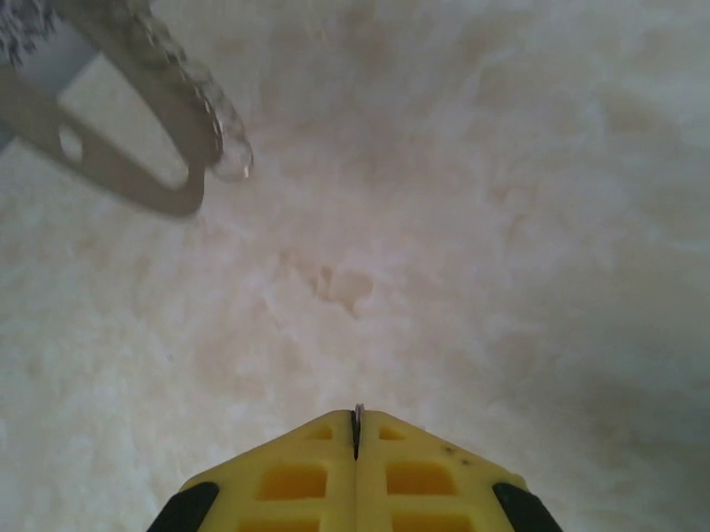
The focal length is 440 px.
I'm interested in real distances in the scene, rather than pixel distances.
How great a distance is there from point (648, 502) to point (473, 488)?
0.530ft

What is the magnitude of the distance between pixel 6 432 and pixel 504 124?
40.8cm

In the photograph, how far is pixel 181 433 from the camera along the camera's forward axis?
0.854 feet

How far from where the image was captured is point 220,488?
63mm

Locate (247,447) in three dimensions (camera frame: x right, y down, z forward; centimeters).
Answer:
(-6.0, 9.9, 24.2)

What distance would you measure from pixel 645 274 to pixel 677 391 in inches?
2.25

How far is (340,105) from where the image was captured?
348 millimetres

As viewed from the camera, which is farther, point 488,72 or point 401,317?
point 488,72

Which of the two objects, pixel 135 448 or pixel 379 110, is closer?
pixel 135 448

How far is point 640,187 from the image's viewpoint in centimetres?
23.3

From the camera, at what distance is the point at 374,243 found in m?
0.28

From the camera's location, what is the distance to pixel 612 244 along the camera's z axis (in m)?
0.22

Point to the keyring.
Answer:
(133,166)

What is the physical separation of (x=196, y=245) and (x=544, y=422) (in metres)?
0.26

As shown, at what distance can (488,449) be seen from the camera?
20.2 cm

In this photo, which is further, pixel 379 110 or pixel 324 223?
pixel 379 110

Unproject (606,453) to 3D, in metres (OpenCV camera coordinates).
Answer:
(0.107, 0.078, 0.184)

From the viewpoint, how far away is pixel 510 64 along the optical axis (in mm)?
305
